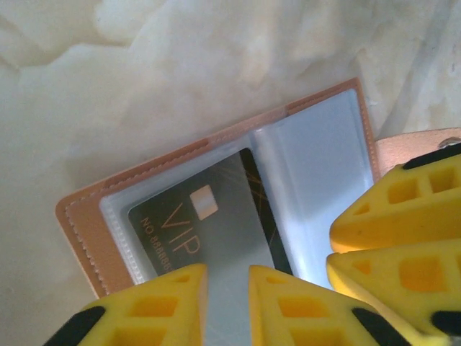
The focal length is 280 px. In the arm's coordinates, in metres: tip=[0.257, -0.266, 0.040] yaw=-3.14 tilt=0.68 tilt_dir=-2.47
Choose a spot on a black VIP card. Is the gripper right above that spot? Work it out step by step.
Black VIP card: pixel (213, 220)
Spot straight below the gripper: (205, 264)
Gap right in the image ~ 0.003 m
Gap up in the image ~ 0.017 m
Image right, in the arm's axes = (cos(yaw), sin(yaw)) = (cos(-3.14), sin(-3.14)) = (-1.000, -0.002)
Image up, in the arm's axes = (-sin(yaw), cos(yaw)) = (0.002, -1.000)
Move = gap right * image right + gap up * image up = 0.003 * (-1.000, -0.002) + 0.017 * (0.002, -1.000) = (-0.003, -0.017) m
Goal = tip + move = (0.257, -0.266) + (-0.003, -0.017) = (0.254, -0.283) m
Length of the move = sqrt((-0.003)**2 + (-0.017)**2) = 0.017 m
Lined up (within 0.02 m)? 0.017 < 0.02, so yes
